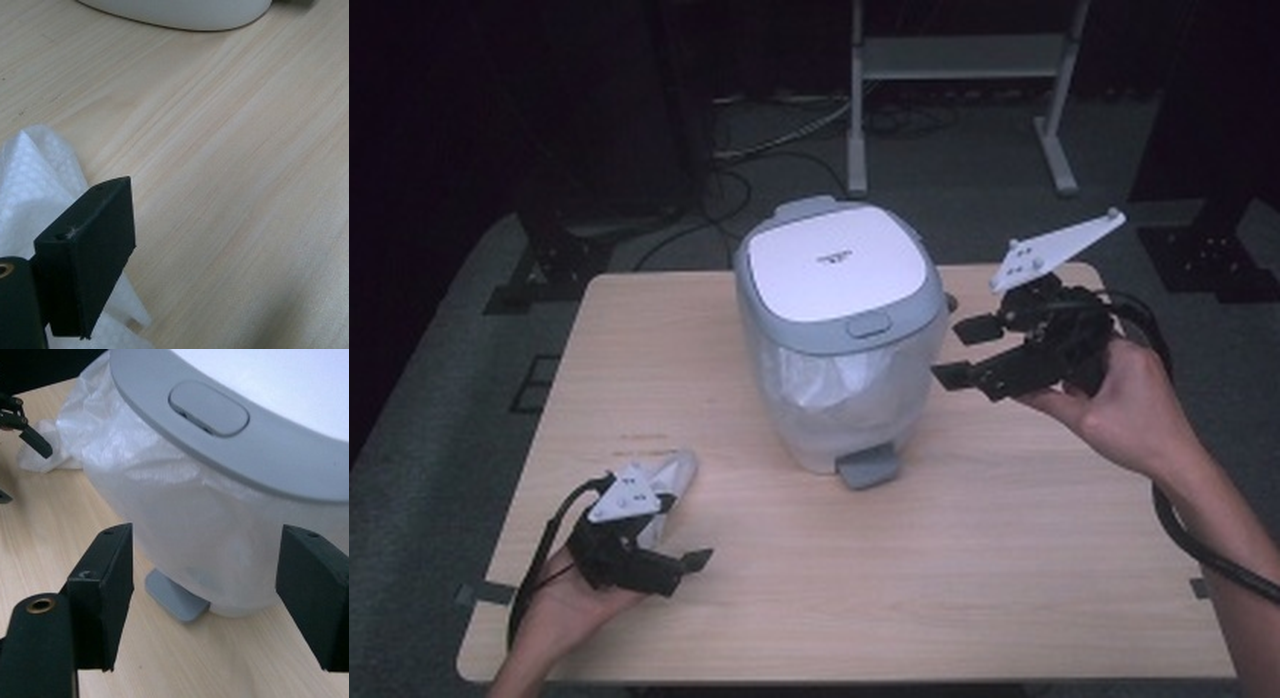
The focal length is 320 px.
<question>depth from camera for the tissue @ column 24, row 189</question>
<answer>~0.116 m</answer>
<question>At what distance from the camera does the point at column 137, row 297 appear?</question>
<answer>~0.130 m</answer>
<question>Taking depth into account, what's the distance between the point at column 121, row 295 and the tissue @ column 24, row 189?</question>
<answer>~0.056 m</answer>
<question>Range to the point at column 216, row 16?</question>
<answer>~0.206 m</answer>
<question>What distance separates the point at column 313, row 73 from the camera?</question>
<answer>~0.192 m</answer>
